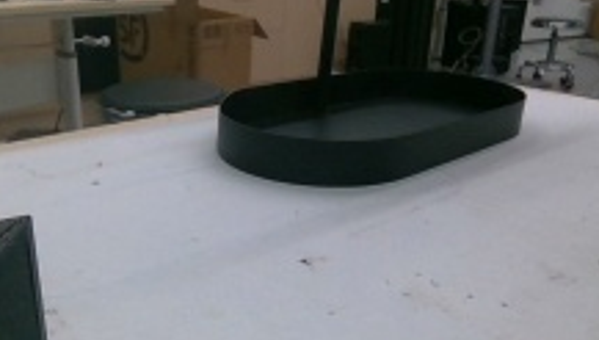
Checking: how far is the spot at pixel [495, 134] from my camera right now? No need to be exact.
about 0.5 metres
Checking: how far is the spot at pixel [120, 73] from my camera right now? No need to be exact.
about 2.3 metres
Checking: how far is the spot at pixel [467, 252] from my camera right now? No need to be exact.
about 0.3 metres
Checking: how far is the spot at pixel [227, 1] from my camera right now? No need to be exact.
about 2.7 metres
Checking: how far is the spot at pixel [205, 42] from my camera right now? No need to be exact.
about 2.1 metres
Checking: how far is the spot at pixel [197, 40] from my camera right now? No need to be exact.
about 2.1 metres
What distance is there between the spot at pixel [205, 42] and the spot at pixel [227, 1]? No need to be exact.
about 0.7 metres
